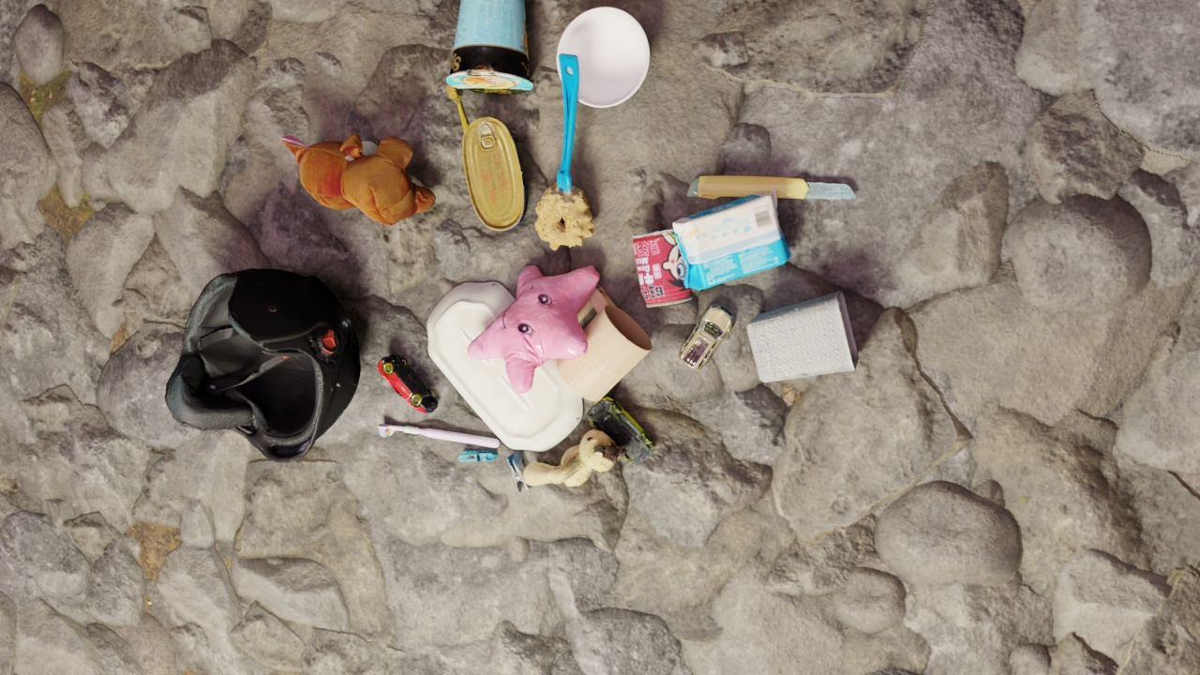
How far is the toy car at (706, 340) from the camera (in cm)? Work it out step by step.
Edge pixels: (727, 308), (686, 364)
Actual span across the line of sight ≈ 8.9 cm
Apparent span = sqrt((727 - 686)^2 + (364 - 308)^2) = 69 px
Focal length ≈ 860 px
Depth = focal length * actual span / apparent span = 860 * 8.9 / 69 = 110.9 cm
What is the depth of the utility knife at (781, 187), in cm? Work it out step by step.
Edge pixels: (689, 187), (851, 188)
Actual span across the line of sight ≈ 20.2 cm
Apparent span = sqrt((851 - 689)^2 + (188 - 187)^2) = 162 px
Depth = focal length * actual span / apparent span = 860 * 20.2 / 162 = 107.2 cm
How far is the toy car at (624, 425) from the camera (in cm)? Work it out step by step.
Edge pixels: (594, 403), (647, 457)
Actual span across the line of sight ≈ 10.3 cm
Apparent span = sqrt((647 - 594)^2 + (457 - 403)^2) = 76 px
Depth = focal length * actual span / apparent span = 860 * 10.3 / 76 = 116.6 cm
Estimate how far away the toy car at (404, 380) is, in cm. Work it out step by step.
Edge pixels: (384, 356), (432, 412)
Actual span across the line of sight ≈ 10.6 cm
Apparent span = sqrt((432 - 384)^2 + (412 - 356)^2) = 74 px
Depth = focal length * actual span / apparent span = 860 * 10.6 / 74 = 123.2 cm
